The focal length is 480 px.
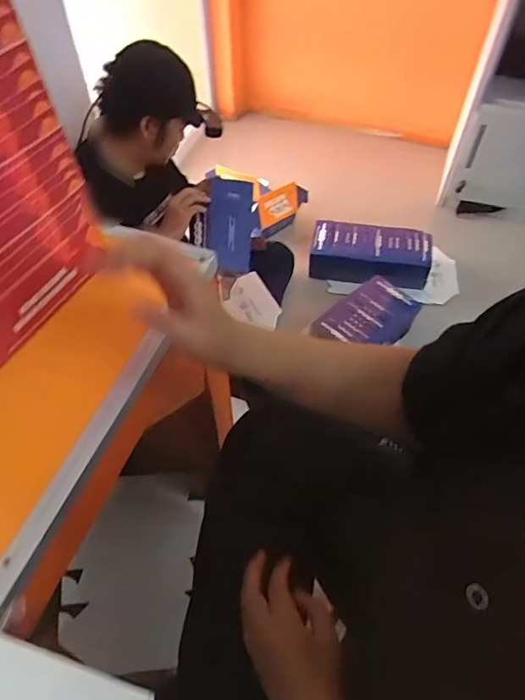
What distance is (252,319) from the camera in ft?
4.389

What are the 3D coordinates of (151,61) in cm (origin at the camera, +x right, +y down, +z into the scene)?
(-25.3, -65.4, 108.9)

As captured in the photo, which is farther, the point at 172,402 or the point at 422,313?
the point at 422,313

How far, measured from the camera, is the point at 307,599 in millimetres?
459

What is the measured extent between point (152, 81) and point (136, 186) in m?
0.239

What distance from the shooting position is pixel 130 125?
120.1 centimetres

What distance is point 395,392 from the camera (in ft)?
1.434

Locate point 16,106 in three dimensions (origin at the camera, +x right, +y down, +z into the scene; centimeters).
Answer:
(-17.6, -17.5, 34.4)

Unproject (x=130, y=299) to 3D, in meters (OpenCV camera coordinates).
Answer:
(-0.115, -0.044, 0.420)

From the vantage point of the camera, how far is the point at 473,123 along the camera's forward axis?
1.569 m

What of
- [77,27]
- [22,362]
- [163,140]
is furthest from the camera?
[77,27]

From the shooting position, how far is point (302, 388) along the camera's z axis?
17.09 inches

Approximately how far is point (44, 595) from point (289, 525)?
34.6 cm

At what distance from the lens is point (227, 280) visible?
48.24 inches

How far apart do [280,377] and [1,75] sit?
11.92 inches

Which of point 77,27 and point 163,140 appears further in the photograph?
point 77,27

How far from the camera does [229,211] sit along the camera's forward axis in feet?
3.871

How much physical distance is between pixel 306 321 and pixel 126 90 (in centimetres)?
91.3

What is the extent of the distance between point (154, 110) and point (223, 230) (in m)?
0.327

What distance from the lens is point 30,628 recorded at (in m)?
0.311

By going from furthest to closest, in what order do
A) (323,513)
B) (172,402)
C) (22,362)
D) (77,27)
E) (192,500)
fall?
1. (77,27)
2. (192,500)
3. (323,513)
4. (172,402)
5. (22,362)

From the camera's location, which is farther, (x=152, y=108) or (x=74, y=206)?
(x=152, y=108)

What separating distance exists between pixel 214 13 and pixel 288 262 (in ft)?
4.423
